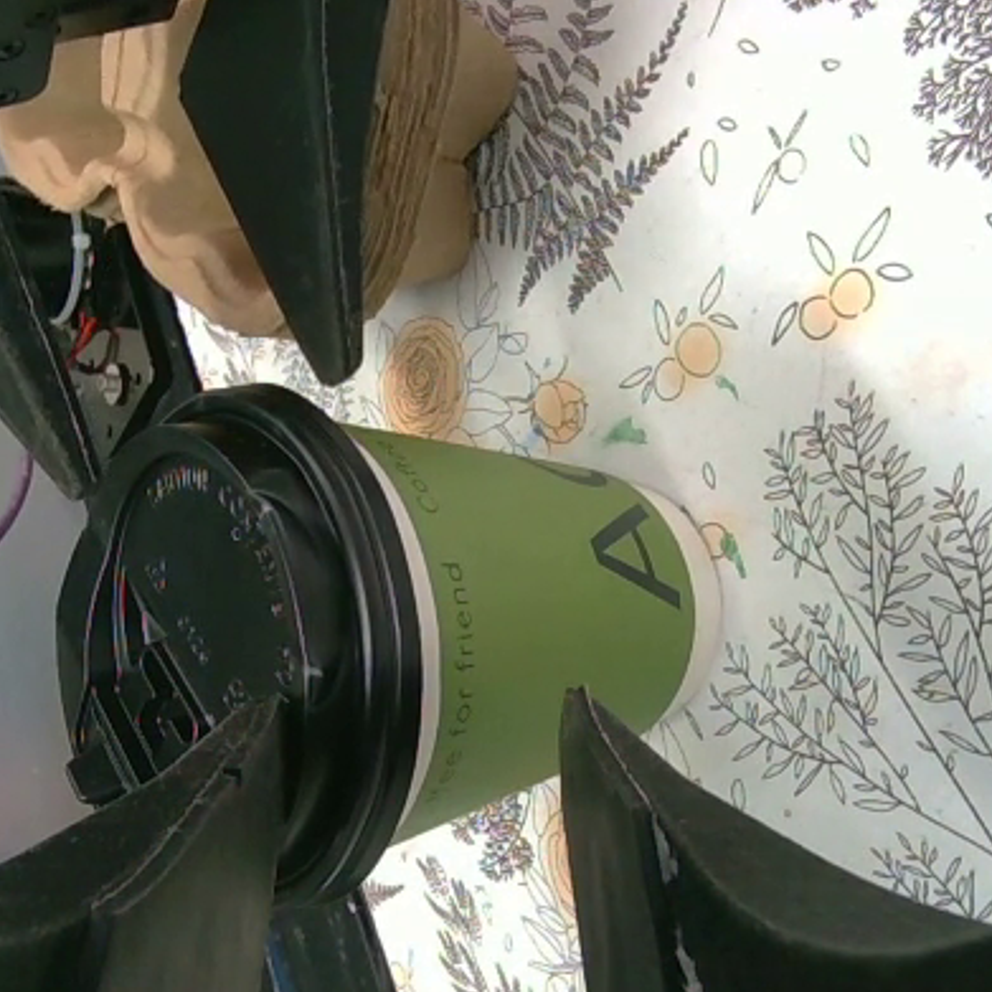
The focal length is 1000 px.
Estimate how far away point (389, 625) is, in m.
0.143
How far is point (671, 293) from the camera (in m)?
0.231
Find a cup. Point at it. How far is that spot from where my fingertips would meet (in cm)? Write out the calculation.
Where the fingertips would meet: pixel (428, 720), depth: about 14.9 cm
Cup: pixel (412, 587), depth: about 14.9 cm
Forward = object depth - fingertip depth = 14.9 - 14.9 = 0.0 cm
Right of the fingertips: about -0.2 cm
Down from the fingertips: about -2.0 cm
Total distance = sqrt(forward^2 + right^2 + down^2) = sqrt(0.0^2 + (-0.2)^2 + (-2.0)^2) = 2.0 cm
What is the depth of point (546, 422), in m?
0.262
